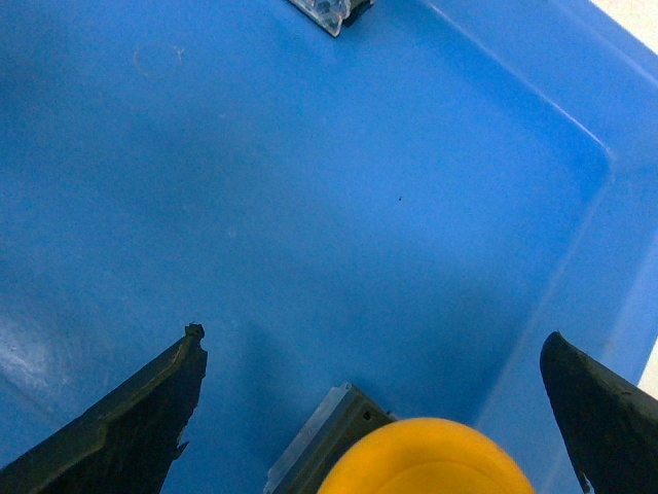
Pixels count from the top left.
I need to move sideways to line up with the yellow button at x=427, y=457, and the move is 7 mm right.
